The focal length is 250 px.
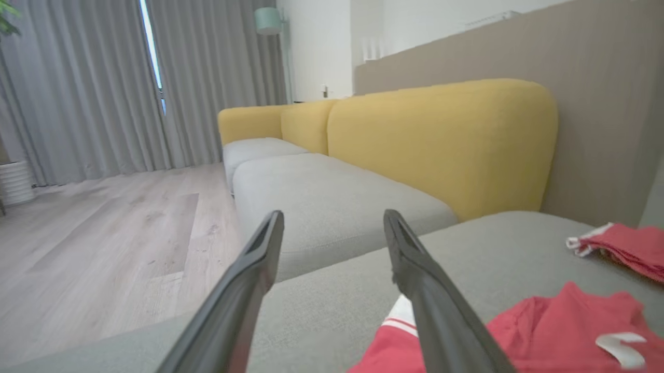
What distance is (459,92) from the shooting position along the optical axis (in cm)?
73.7

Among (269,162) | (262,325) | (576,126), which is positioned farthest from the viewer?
(269,162)

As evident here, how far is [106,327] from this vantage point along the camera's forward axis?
769 millimetres

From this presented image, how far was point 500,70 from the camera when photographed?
86.8cm

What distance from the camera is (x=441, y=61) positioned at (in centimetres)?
108.9

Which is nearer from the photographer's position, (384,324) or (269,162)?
(384,324)

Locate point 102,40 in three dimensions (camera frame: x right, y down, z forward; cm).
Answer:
(-242.6, -166.3, 253.3)

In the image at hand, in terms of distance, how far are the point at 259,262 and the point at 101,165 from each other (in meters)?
3.848

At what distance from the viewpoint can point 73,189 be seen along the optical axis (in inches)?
95.02

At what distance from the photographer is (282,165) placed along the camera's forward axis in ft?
3.823

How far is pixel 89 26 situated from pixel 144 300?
3.245 metres

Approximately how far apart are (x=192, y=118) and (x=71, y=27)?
4.615 feet

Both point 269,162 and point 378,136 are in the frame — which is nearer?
point 378,136

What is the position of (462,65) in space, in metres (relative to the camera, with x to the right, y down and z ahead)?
(0.526, -0.532, 1.001)

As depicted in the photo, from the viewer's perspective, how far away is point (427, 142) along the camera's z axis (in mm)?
832

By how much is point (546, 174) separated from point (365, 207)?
0.580 metres

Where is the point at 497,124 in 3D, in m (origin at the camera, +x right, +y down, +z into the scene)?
(0.424, -0.187, 0.639)

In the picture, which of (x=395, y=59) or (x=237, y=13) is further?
(x=237, y=13)

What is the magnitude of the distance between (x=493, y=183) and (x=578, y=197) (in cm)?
29.7

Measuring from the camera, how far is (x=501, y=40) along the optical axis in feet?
2.774

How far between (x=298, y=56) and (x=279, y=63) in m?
0.685

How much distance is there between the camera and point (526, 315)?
0.790 feet

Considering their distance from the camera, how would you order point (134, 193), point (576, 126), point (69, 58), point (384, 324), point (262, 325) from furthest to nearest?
point (69, 58), point (134, 193), point (576, 126), point (262, 325), point (384, 324)
